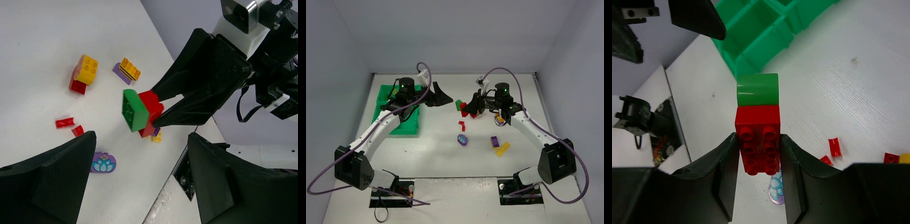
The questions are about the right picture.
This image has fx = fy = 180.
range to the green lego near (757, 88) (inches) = 5.4
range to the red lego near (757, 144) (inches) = 5.3
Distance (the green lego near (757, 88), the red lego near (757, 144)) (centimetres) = 4.1
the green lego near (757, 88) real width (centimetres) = 3.1
